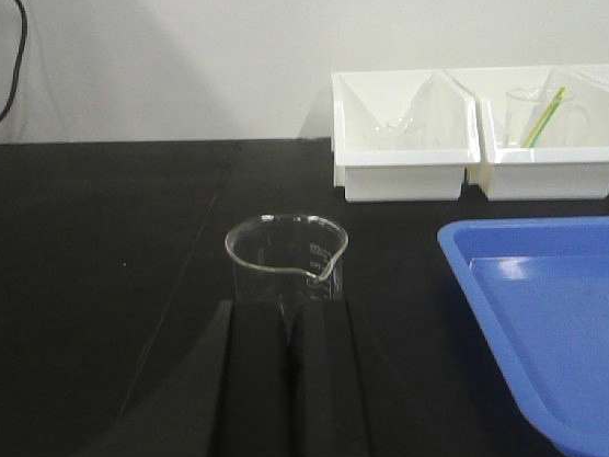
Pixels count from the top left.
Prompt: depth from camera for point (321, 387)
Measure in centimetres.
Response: 8.6 cm

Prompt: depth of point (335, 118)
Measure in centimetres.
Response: 59.6 cm

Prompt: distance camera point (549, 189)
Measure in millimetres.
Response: 605 mm

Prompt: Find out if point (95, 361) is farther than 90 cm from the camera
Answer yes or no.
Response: no

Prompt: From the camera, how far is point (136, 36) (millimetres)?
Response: 804 mm

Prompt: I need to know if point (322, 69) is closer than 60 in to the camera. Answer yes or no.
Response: yes

